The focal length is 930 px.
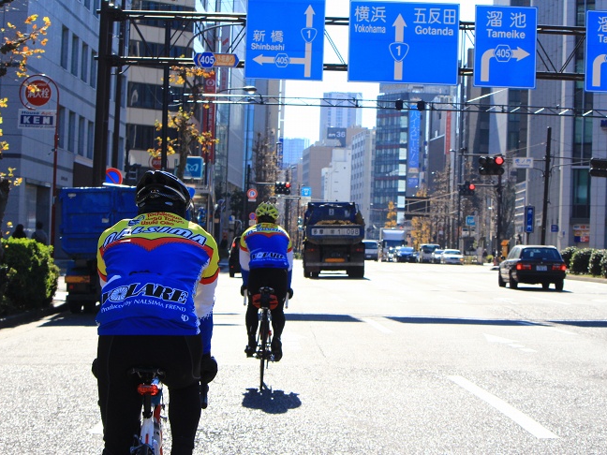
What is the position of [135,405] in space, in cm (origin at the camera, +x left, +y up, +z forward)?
(73, -78, 405)

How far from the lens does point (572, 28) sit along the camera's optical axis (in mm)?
23824

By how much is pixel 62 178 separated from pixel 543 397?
115 feet

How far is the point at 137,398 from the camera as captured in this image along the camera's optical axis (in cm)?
405

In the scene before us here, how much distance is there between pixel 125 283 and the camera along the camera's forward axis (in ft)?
13.7

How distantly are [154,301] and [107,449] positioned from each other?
2.18 ft

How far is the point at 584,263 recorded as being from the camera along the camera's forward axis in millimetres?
45834

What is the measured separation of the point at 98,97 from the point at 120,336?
19.5m

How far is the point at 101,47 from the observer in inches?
894

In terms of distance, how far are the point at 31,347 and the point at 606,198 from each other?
6908cm

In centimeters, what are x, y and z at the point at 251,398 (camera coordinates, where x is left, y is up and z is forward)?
(47, -153, 833)

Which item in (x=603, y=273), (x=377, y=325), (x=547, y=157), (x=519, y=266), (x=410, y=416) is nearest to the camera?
(x=410, y=416)

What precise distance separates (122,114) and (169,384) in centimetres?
4902

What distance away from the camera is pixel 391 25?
2494cm

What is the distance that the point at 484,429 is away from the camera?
23.0 ft

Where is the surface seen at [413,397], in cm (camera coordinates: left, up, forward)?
(-101, -156, 850)

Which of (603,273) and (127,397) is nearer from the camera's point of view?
(127,397)

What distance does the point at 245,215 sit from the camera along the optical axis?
70433 mm

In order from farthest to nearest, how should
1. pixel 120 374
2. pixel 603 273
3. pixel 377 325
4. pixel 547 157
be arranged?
pixel 547 157, pixel 603 273, pixel 377 325, pixel 120 374

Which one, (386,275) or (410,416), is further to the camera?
(386,275)

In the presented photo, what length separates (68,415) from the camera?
745 cm

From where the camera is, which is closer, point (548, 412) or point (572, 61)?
point (548, 412)

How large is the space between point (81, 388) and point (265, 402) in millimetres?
1886
